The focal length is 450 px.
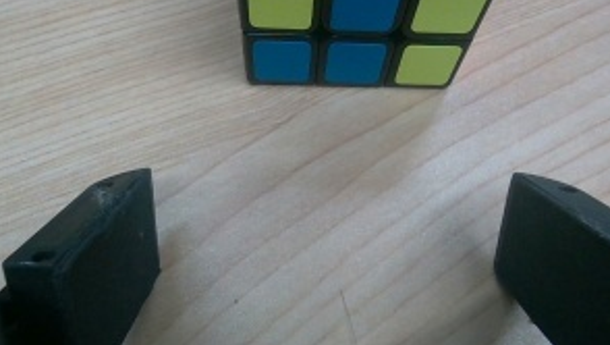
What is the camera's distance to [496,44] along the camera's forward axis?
136 millimetres

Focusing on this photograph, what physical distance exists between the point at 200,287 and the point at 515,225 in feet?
0.21

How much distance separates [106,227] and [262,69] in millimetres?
64

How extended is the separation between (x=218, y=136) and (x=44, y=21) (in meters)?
0.07

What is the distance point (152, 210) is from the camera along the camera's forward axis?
8.6 cm

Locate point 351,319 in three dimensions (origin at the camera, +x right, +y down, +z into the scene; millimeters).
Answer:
(10, 31, 95)

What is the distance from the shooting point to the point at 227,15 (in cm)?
13.7

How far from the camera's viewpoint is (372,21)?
10.4 centimetres

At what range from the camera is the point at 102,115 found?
0.12 meters

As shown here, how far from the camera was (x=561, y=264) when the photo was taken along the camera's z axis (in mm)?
75

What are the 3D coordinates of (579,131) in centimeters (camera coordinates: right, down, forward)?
(7.3, -1.1, 12.2)

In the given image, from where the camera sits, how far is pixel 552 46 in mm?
137

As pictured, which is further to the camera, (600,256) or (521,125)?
(521,125)

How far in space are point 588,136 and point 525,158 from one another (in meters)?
0.02

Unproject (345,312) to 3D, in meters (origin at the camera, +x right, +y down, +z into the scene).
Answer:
(0.009, 0.030, 0.096)

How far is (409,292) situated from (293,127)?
50mm

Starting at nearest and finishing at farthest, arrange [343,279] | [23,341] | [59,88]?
[23,341]
[343,279]
[59,88]

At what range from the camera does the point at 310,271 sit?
100mm

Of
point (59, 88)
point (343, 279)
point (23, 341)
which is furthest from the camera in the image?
point (59, 88)

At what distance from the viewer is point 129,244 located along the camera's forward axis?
76mm

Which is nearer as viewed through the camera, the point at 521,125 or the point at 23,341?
the point at 23,341

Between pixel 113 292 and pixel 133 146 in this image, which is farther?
pixel 133 146

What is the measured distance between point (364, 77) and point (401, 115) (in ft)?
0.05
